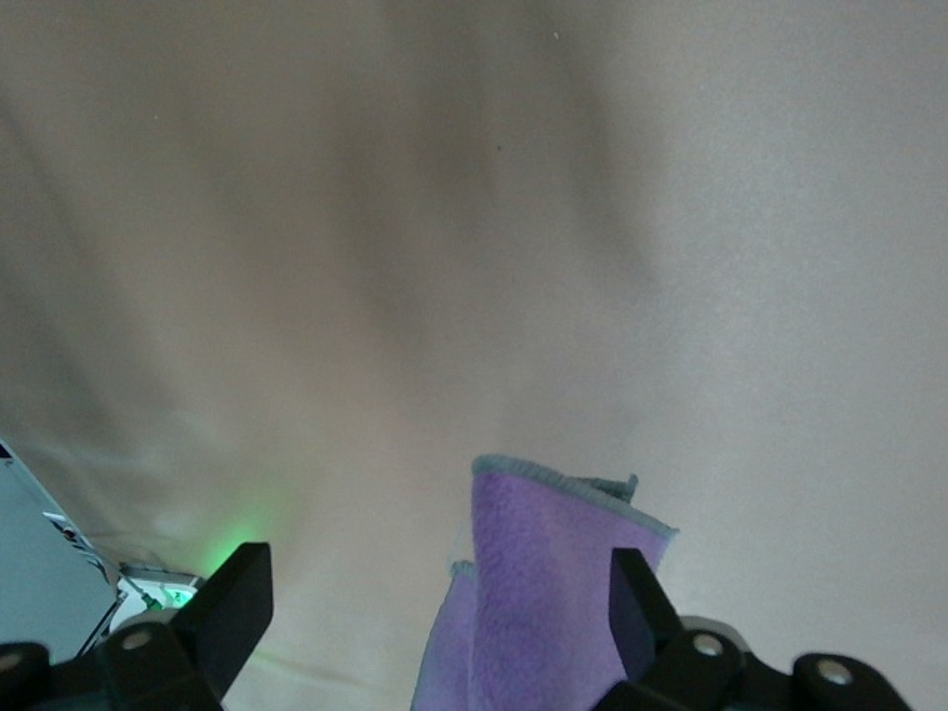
the lavender cloth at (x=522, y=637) depth value: 18 centimeters
lateral correction for the lavender cloth: right
